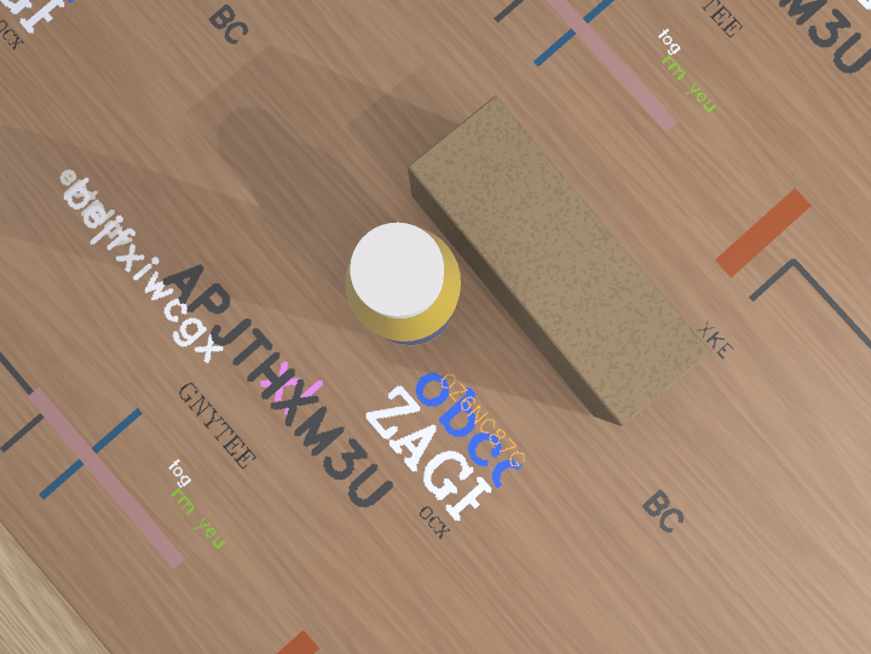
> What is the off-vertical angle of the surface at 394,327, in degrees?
20
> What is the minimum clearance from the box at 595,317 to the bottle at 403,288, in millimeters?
12
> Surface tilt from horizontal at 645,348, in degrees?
0
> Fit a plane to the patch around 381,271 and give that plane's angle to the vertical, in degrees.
90
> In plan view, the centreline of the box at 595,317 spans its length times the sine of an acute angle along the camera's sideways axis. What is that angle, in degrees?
37
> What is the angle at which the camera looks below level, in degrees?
87
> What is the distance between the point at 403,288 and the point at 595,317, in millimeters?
102
